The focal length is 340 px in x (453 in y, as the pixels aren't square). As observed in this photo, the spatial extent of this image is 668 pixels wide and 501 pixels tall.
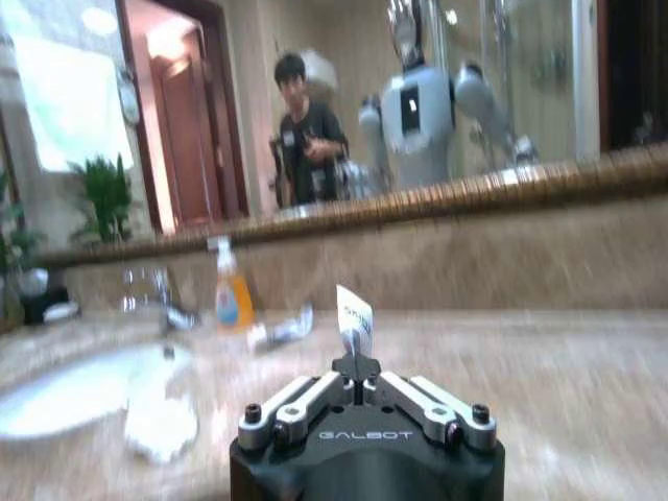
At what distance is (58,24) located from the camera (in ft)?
5.095

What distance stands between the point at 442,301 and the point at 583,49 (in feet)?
5.943

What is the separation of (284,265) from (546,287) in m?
0.513

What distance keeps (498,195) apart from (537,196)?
0.054 meters

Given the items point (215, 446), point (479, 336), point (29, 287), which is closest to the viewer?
point (215, 446)

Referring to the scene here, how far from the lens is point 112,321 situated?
3.362ft

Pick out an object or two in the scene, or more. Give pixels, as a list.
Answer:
- small white packet (355, 311)

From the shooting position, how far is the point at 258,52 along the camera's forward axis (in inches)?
98.50

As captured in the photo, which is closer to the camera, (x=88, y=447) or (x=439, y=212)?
(x=88, y=447)

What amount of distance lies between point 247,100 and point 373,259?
223.1 cm

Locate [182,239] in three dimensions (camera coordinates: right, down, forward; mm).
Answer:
(-415, -34, 906)

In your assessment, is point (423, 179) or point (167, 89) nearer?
point (423, 179)

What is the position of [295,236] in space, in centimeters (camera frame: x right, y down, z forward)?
(-9.1, -3.3, 75.0)

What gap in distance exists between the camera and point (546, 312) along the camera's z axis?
1.776 ft

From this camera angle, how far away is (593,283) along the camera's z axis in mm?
505

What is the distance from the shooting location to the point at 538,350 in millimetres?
454

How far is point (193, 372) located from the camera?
60.7 centimetres

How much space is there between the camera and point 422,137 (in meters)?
1.311
